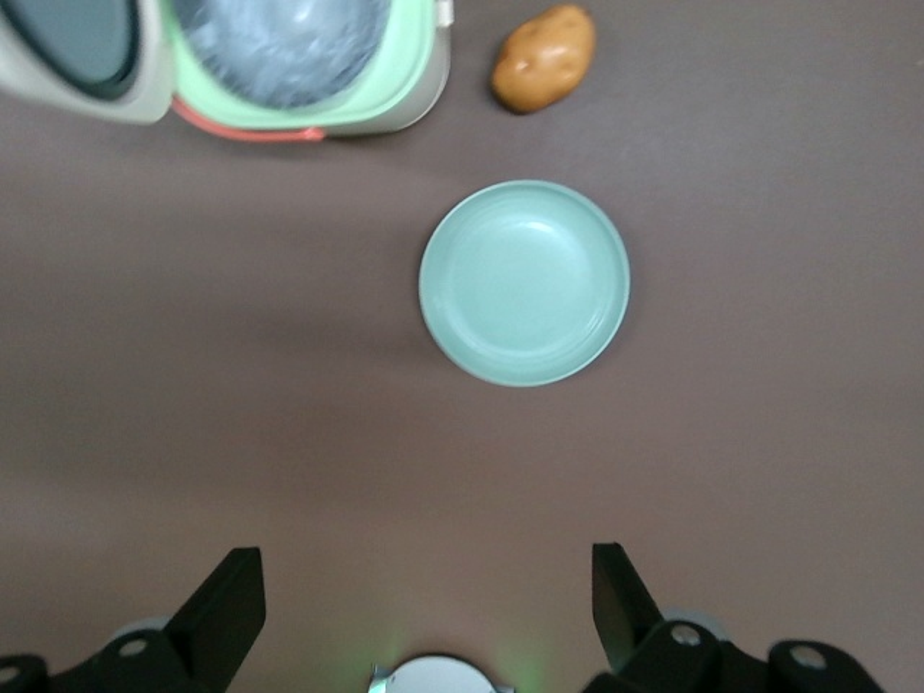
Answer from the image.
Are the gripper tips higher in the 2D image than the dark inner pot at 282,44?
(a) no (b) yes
a
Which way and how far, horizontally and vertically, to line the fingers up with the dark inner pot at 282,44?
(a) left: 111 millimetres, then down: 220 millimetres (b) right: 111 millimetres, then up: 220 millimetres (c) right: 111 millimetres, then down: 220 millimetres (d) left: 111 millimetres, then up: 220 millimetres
d
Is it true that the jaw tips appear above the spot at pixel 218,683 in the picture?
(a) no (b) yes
b
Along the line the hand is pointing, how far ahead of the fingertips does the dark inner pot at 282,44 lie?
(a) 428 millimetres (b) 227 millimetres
b
